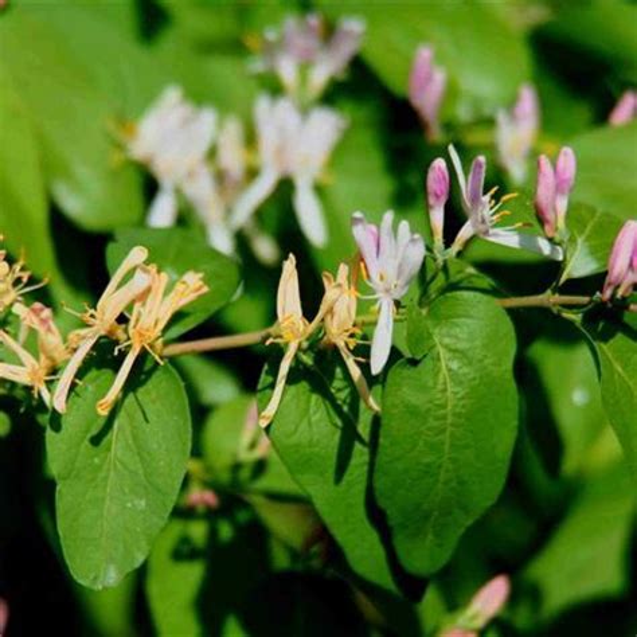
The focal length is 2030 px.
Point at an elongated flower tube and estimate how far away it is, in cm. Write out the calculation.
Pixel: (292, 328)
Opposite edges: (266, 426), (293, 256)
Span in pixels = sqrt((293 - 266)^2 + (426 - 256)^2) = 172 px
Actual span: about 2.1 cm
Depth = focal length * actual span / span in pixels = 2030 * 2.1 / 172 = 24.8 cm
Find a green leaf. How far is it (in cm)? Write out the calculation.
Pixel: (448, 429)
Opposite edges: (415, 571), (477, 294)
Span in pixels = sqrt((477 - 415)^2 + (571 - 294)^2) = 284 px
Actual span: about 3.4 cm
Depth = focal length * actual span / span in pixels = 2030 * 3.4 / 284 = 24.3 cm
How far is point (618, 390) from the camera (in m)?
0.24
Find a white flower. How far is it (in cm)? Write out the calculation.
Pixel: (180, 161)
Opposite edges: (161, 93), (221, 250)
Span in pixels = sqrt((221 - 161)^2 + (250 - 93)^2) = 168 px
Actual span: about 2.7 cm
Depth = focal length * actual span / span in pixels = 2030 * 2.7 / 168 = 32.6 cm
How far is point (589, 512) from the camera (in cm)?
36.7
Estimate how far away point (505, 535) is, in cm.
35.4
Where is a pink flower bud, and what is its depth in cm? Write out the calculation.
Pixel: (426, 90)
Opposite edges: (423, 46), (432, 137)
Span in pixels = sqrt((432 - 423)^2 + (137 - 46)^2) = 91 px
Actual span: about 1.5 cm
Depth = focal length * actual span / span in pixels = 2030 * 1.5 / 91 = 33.5 cm
